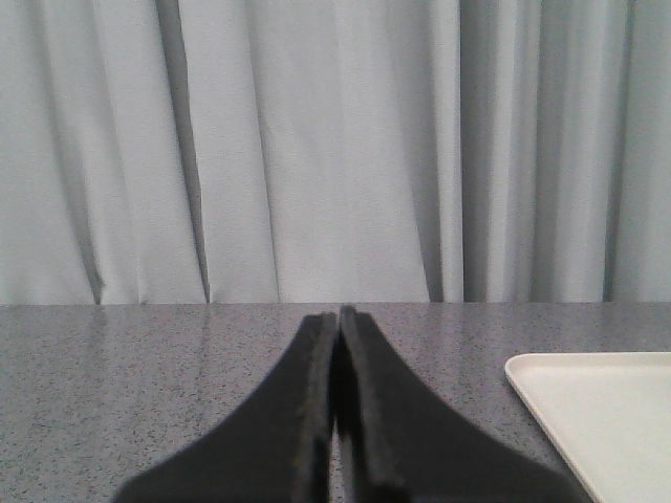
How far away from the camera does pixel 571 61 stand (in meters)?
0.62

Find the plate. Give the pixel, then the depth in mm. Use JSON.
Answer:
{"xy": [597, 419], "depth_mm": 357}

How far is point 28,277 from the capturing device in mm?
655

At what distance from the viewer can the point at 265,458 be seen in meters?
0.06

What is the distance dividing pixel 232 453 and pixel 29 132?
67.0 cm

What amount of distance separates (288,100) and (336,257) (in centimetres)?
20.3

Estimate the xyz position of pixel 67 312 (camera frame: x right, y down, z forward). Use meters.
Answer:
(-0.323, 0.102, 0.624)

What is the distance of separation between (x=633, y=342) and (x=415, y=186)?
0.29 metres

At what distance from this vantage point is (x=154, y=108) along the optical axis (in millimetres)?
612

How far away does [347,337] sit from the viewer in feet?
0.35

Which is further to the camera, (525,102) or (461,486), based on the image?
(525,102)

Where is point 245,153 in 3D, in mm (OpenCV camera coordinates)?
(-108, -89, 615)

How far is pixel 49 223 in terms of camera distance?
642 mm

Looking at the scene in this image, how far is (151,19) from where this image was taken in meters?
0.60

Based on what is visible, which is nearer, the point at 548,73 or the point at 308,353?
the point at 308,353

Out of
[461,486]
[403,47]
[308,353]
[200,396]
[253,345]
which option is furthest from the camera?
[403,47]

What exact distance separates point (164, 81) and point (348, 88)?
0.22 metres

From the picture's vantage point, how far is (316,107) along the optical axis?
627 millimetres
